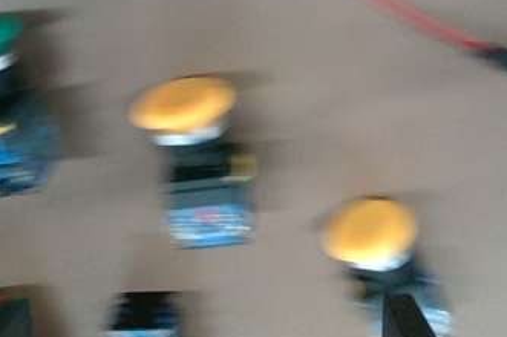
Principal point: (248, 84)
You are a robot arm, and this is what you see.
1. Describe the yellow button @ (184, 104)'s position with the gripper's fingertips as the reference point: three values x, y, z in millimeters, camera axes x right, y down, z forward.
-17, -54, 95
